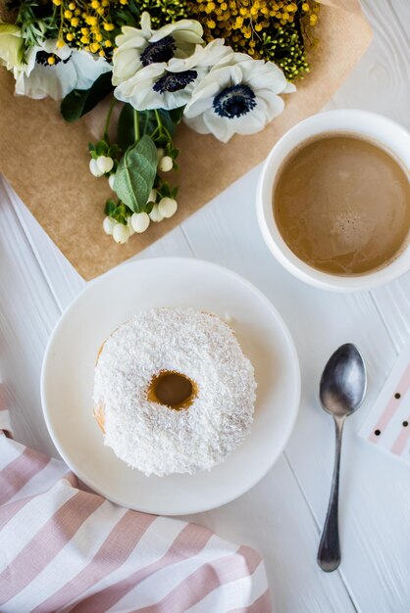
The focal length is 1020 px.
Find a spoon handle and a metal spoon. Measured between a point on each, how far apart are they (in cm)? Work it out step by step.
Spoon handle: at (332, 516), depth ≈ 62.2 cm
Metal spoon: at (339, 405), depth ≈ 62.0 cm
Offset in the image plane ≈ 6.8 cm
Depth offset = 62.2 - 62.0 = 0.2 cm
Total distance = √(offset in the image plane² + depth offset²) = √(6.8² + 0.2²) = 6.8 cm
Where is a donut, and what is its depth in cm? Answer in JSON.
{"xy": [174, 391], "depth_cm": 60.4}
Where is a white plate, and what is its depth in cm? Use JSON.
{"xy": [122, 306], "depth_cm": 60.4}
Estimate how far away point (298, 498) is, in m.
0.631
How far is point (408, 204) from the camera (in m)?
0.588
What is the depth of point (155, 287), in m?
0.605
